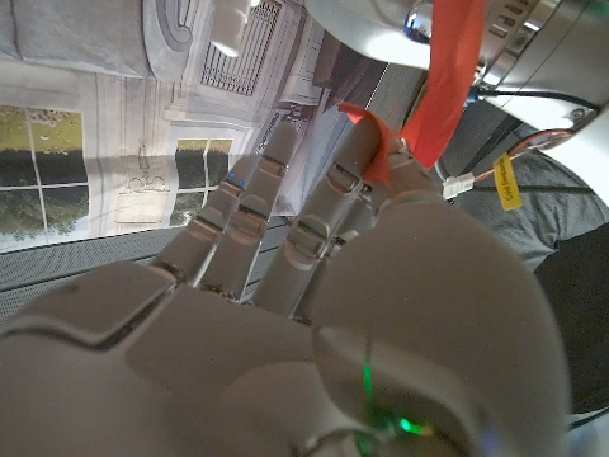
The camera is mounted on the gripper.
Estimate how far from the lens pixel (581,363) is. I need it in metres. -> Maybe 1.471 m.
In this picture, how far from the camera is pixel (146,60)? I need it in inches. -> Roughly 20.1 in.
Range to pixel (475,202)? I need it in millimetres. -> 1011 mm from the camera.
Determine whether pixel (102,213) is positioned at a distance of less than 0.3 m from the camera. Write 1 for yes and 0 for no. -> 0
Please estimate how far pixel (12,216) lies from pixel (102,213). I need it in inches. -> About 5.8 in apart.
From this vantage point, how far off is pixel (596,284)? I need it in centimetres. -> Looks like 142.4 cm.
